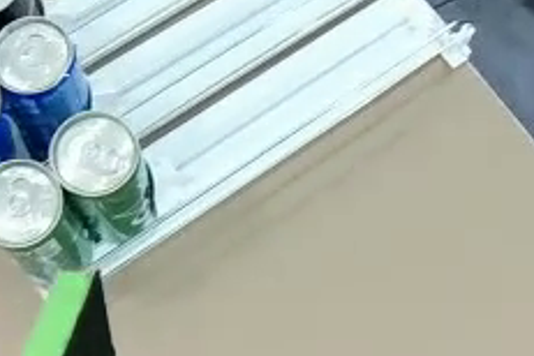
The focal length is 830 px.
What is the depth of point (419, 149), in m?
0.633
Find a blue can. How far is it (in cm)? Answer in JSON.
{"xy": [35, 65], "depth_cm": 48.2}
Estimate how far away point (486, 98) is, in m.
0.658
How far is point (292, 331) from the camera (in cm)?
56.6
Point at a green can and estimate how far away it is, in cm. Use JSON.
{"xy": [102, 172], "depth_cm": 46.1}
